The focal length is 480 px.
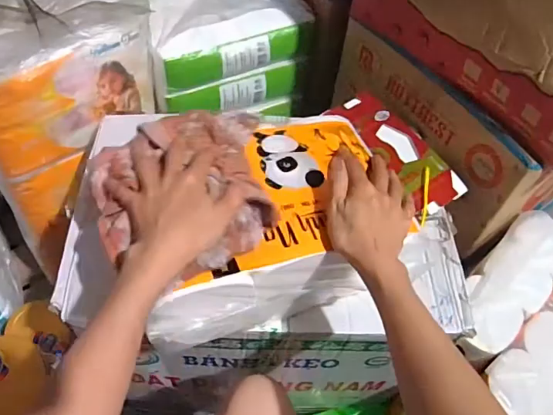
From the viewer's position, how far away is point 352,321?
20.57 inches

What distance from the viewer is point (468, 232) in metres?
0.71

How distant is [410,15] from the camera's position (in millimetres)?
622

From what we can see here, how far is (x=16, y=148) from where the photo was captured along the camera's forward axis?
0.65m

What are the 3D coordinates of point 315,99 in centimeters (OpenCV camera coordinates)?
(8.0, -22.2, 95.8)

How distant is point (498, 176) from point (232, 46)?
1.506 feet

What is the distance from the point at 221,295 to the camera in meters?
0.43

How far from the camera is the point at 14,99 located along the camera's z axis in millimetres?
572

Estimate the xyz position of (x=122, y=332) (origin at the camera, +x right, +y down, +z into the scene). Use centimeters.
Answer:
(-11.4, 9.1, 32.9)

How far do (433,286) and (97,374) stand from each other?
415mm

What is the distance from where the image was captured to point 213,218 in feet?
1.32

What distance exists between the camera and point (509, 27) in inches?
19.38

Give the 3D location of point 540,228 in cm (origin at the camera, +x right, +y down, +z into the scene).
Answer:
(44.5, 2.3, 71.2)

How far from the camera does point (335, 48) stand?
0.86 metres
